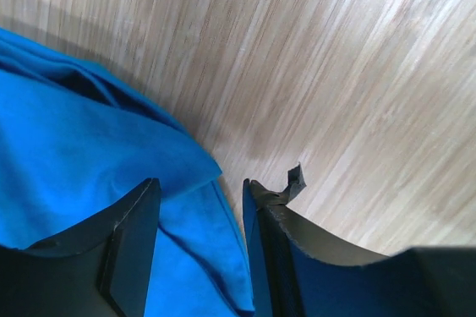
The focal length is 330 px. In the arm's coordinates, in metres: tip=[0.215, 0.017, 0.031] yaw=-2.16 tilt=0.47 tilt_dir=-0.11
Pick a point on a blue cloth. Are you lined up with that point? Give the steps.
Blue cloth: pixel (54, 138)
Going straight down, the gripper lands at: (206, 177)
Error right in the image ≈ -0.066 m
Error up in the image ≈ 0.021 m
Image right, in the arm's axes = (cos(yaw), sin(yaw)) = (cos(-2.16), sin(-2.16)) = (-0.556, -0.831)
Image up, in the arm's axes = (-sin(yaw), cos(yaw)) = (0.831, -0.556)
Move = error right * image right + error up * image up = -0.066 * (-0.556, -0.831) + 0.021 * (0.831, -0.556) = (0.054, 0.043) m
Target = tip + move = (0.215, 0.017) + (0.054, 0.043) = (0.269, 0.060) m
Length of the move = sqrt(0.054^2 + 0.043^2) = 0.069 m
Lined up (within 0.02 m)? 0.069 >= 0.02, so no
